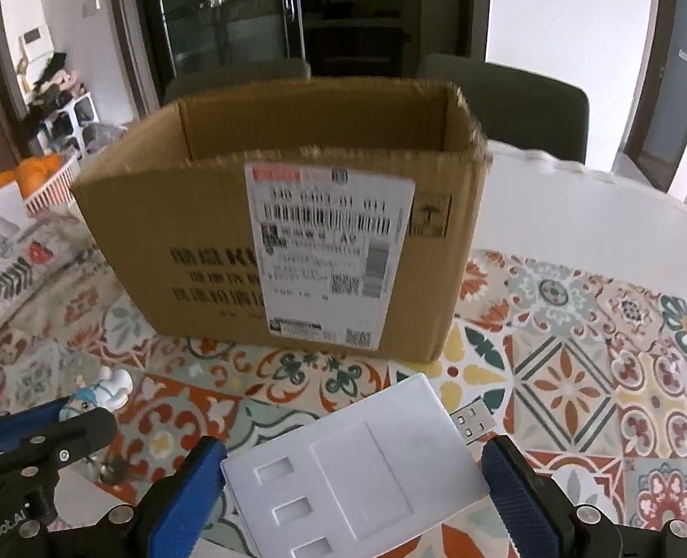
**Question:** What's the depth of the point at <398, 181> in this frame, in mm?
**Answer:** 149 millimetres.

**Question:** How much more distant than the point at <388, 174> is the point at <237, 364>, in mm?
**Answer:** 108 millimetres.

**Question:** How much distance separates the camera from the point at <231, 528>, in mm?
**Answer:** 168 millimetres.

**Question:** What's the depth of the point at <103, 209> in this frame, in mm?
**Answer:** 187 millimetres.

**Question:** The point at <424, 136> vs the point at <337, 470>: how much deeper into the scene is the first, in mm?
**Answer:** 173 millimetres.

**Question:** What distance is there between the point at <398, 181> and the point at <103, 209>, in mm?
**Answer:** 175 millimetres.

